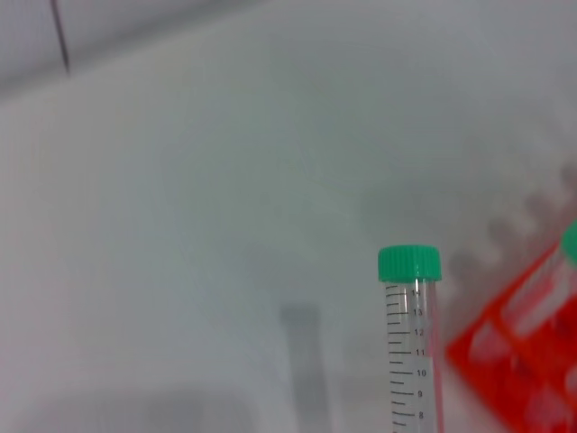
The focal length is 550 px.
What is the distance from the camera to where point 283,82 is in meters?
0.358

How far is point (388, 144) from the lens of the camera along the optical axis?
0.347 meters

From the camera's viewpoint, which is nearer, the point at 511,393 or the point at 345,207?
the point at 511,393

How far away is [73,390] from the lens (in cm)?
24.9

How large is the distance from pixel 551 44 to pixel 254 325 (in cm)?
31.9

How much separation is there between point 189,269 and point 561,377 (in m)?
0.178

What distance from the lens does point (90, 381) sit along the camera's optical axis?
9.93 inches

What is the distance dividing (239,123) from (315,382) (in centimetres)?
16.0

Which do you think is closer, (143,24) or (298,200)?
(298,200)

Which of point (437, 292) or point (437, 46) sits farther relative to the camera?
point (437, 46)

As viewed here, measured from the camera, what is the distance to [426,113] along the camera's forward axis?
1.198ft

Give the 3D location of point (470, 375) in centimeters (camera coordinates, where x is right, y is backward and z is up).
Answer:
(9.1, -27.0, -7.7)

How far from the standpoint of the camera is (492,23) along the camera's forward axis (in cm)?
41.9

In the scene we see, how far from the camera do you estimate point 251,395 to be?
25.9 cm

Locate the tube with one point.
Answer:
(412, 346)

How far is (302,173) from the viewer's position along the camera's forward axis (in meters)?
0.326

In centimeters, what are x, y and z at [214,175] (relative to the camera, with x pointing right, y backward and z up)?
(-3.9, -31.6, 2.5)

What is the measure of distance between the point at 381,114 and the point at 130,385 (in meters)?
0.224
